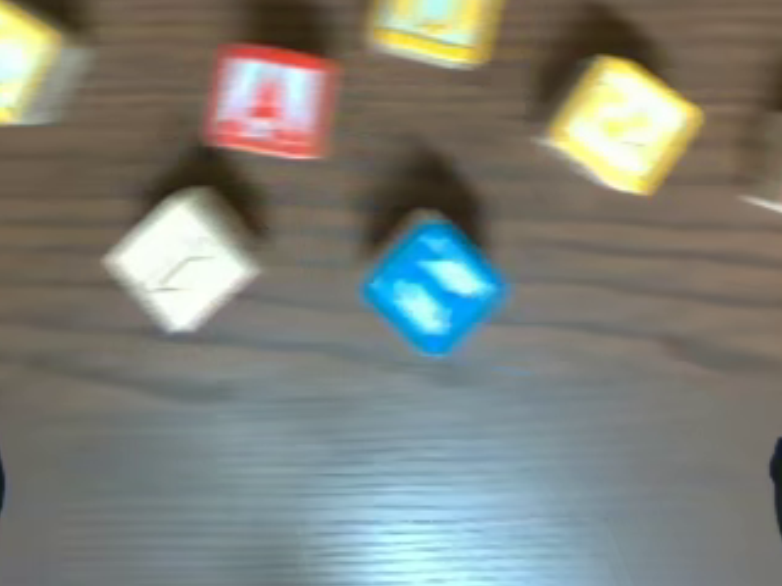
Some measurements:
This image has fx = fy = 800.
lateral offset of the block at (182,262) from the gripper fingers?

56 mm to the left or so.

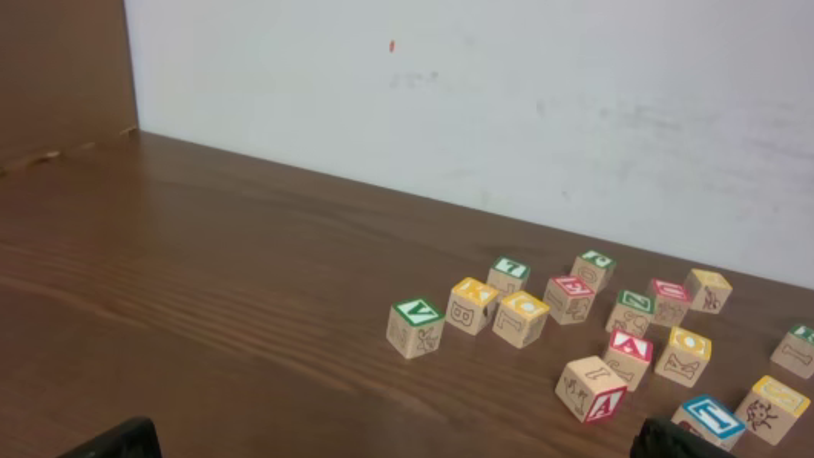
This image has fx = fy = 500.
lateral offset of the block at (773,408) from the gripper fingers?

257 mm to the right or so.

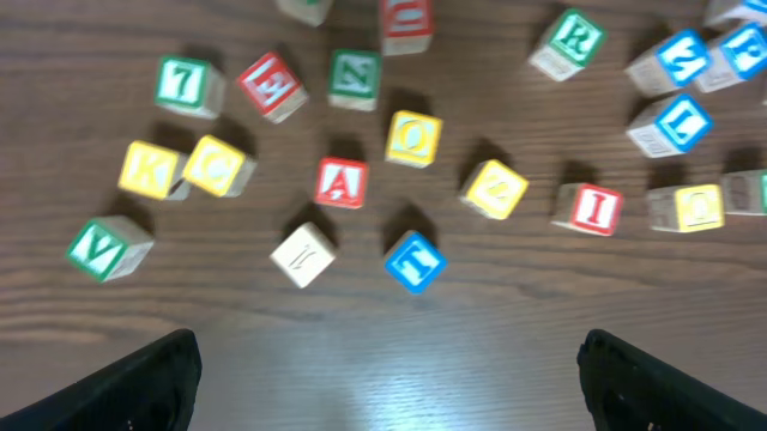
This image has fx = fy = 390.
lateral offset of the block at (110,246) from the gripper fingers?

173 mm to the left or so.

